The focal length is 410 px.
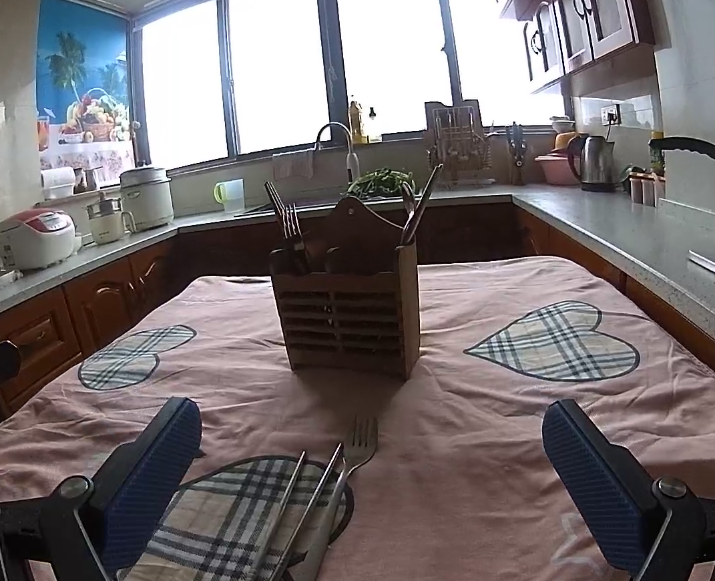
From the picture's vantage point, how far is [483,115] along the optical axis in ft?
6.710

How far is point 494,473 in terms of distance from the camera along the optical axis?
0.266 meters

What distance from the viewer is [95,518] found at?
0.060m

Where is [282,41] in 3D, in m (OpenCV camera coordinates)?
(-0.460, -1.479, 2.099)

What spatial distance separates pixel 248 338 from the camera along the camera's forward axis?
1.829ft

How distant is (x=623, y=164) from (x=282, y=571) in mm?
1776

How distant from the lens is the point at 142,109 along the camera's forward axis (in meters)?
2.295

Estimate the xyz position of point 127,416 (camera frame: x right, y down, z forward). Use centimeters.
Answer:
(-24.8, 13.6, 37.8)

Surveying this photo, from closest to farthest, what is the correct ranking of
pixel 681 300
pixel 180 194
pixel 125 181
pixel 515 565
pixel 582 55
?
pixel 515 565
pixel 681 300
pixel 582 55
pixel 125 181
pixel 180 194

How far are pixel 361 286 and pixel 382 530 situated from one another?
0.236 meters

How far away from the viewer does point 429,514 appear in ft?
0.802

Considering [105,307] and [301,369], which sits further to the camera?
[105,307]

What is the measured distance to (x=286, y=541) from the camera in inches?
9.21

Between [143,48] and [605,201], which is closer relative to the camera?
[605,201]

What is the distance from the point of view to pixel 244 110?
226.8 centimetres

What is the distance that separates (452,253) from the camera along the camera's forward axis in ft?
5.109

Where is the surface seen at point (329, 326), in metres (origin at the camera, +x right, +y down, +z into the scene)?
(-0.030, 0.038, 0.438)

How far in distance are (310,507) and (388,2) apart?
8.117 ft

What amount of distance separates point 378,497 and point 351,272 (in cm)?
23.4

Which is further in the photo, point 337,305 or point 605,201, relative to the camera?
point 605,201

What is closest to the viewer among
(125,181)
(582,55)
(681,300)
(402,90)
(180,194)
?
(681,300)

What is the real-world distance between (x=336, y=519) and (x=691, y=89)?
1.056 metres

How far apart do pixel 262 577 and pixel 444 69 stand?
235.7cm
